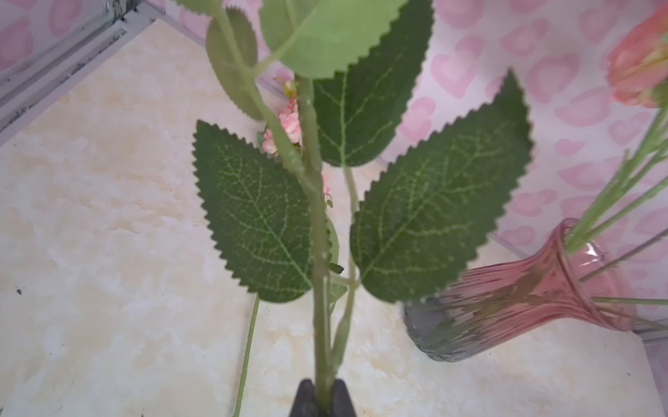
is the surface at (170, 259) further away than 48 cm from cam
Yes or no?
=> no
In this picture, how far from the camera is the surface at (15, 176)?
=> roughly 29.4 cm
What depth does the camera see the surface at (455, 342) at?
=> roughly 39.4 cm
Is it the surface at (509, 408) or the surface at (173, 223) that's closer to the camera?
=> the surface at (173, 223)
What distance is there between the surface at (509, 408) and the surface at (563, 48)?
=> roughly 45.5 cm
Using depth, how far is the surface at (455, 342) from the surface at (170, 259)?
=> roughly 33.6 cm
